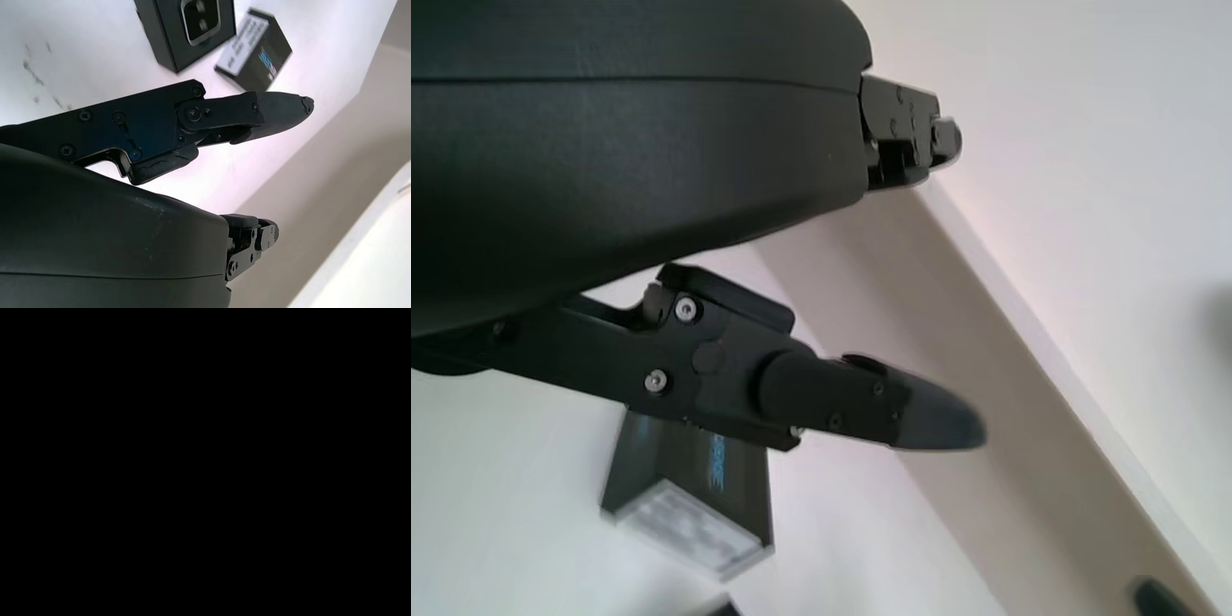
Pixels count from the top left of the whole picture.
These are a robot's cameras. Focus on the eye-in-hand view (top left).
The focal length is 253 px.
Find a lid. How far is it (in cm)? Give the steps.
Location: (254, 54)
Edges: (237, 83), (276, 21)
Size in the image = √((276 - 237)² + (83 - 21)²) = 73 px
True size ≈ 9.0 cm
Distance = focal length · true size / size in the image = 253 · 9.0 / 73 = 31.2 cm
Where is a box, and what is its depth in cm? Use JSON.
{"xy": [192, 25], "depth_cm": 23.4}
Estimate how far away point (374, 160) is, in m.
0.647
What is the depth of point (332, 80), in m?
0.606
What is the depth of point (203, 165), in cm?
43.6
